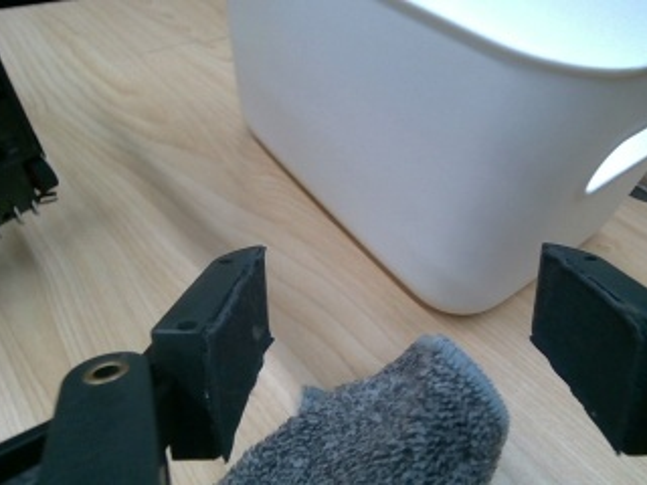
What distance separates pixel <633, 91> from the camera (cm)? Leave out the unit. 13.6
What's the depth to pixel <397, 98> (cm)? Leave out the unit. 18.2
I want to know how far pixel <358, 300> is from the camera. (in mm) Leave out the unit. 242
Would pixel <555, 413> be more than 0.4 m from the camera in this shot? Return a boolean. false
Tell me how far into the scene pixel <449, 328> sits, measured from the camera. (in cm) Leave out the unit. 23.1
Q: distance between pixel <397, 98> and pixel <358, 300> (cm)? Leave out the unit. 11.1
